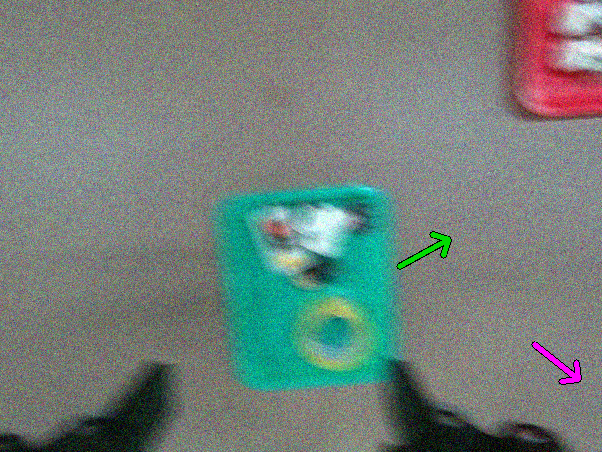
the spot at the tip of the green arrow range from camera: 0.607 meters
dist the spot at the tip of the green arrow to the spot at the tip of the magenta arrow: 0.356 meters
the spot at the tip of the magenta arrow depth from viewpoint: 0.645 meters
